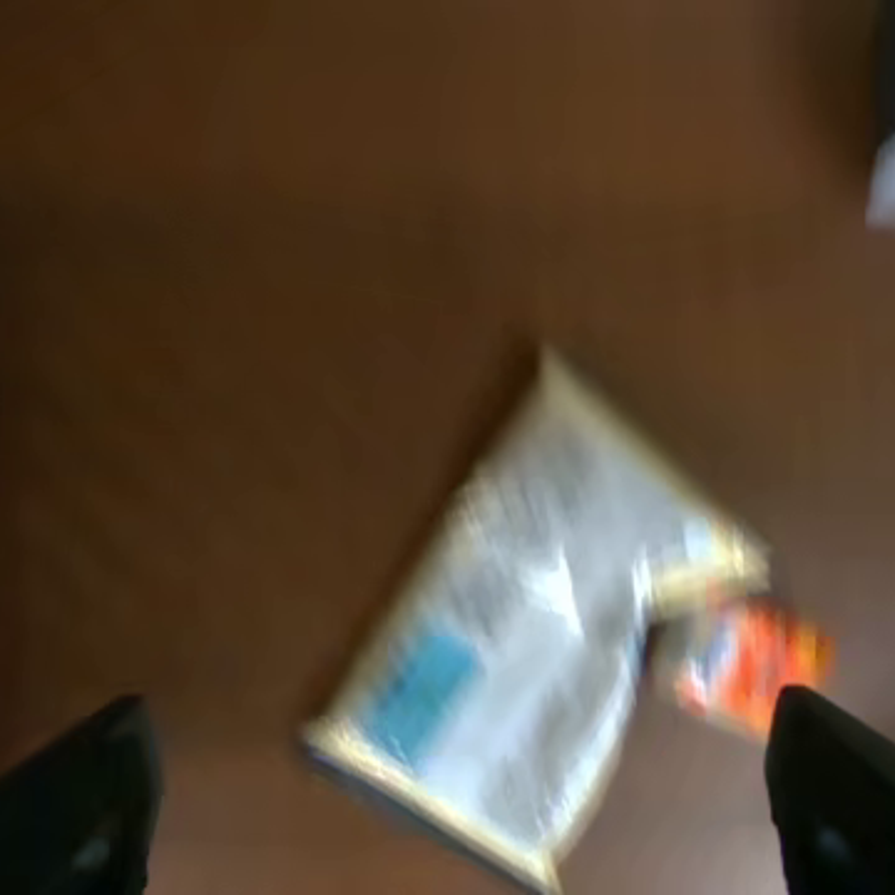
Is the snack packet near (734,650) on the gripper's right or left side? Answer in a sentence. To line up with the snack packet near (734,650), the gripper must shift right.
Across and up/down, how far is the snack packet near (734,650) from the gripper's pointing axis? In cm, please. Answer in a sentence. In the gripper's own frame, pointing the fingers straight at the snack packet near (734,650) calls for a shift of 12.6 centimetres right and 18.1 centimetres down.
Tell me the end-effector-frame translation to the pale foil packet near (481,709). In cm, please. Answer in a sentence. In the tool frame, the offset from the fingertips to the pale foil packet near (481,709) is 0.6 centimetres right, 19.7 centimetres down and 20.8 centimetres forward.
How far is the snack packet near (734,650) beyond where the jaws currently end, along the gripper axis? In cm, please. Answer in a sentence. The fingertips would come level with the snack packet near (734,650) after a forward move of 23.0 centimetres.
